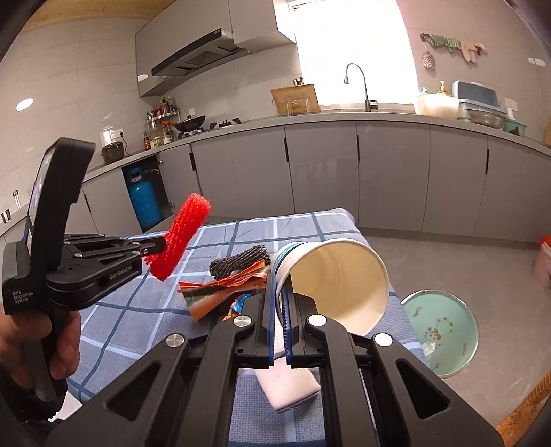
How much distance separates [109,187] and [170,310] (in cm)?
155.0

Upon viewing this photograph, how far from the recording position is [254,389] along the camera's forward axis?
19.5 cm

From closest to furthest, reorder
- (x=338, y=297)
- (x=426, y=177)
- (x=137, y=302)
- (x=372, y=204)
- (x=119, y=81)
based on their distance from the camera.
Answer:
1. (x=338, y=297)
2. (x=137, y=302)
3. (x=426, y=177)
4. (x=372, y=204)
5. (x=119, y=81)

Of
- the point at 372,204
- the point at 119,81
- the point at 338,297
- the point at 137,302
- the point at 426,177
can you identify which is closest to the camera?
the point at 338,297

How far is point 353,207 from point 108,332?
1.286m

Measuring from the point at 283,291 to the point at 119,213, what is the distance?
1828 mm

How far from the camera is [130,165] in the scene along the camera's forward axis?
5.232 feet

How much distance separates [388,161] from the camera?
3.365 ft

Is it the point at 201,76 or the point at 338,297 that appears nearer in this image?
the point at 338,297

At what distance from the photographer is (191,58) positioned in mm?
1376

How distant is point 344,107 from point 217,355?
69.69 inches

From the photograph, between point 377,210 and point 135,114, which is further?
point 135,114

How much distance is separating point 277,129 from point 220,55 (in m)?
1.172

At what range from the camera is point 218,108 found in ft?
6.177

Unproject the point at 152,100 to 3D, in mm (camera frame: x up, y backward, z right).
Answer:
(1482, -1963, -1474)

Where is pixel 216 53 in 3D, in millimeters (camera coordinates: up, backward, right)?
(1528, -1417, -524)

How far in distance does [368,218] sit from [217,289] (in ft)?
3.731

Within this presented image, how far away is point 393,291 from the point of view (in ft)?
0.986

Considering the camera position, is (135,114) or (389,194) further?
(135,114)

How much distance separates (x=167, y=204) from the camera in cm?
196.9

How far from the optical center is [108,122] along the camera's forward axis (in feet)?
4.998

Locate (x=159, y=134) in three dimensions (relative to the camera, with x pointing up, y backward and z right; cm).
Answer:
(103.3, -207.5, -133.9)

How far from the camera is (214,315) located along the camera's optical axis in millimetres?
313
